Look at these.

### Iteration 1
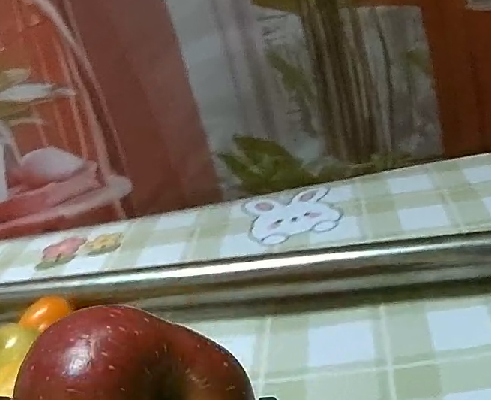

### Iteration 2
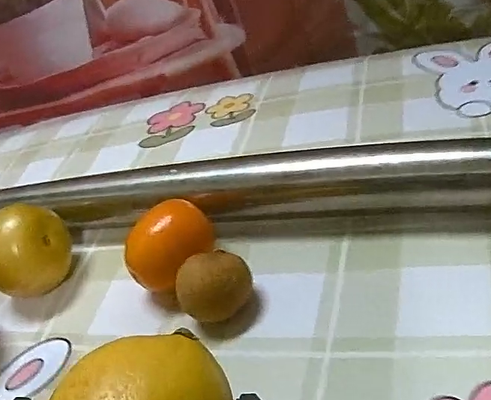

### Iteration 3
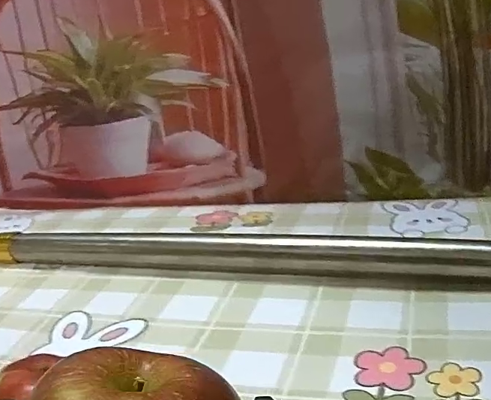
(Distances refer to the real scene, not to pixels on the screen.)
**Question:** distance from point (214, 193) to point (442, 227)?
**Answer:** 39.7 centimeters

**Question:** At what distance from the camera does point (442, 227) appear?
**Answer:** 46.2 centimeters

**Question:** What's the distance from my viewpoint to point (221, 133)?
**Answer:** 76.3 centimeters

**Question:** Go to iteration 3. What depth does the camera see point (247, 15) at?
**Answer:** 69.2 centimeters

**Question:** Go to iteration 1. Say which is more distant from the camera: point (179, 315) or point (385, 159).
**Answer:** Point (385, 159)

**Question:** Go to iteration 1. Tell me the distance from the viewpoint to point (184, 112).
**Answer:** 66.3 centimeters

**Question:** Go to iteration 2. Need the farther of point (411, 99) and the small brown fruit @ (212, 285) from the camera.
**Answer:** Point (411, 99)

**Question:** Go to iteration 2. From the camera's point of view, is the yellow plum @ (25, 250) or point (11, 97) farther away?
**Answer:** Point (11, 97)

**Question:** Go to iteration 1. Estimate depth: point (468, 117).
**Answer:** 63.8 centimeters

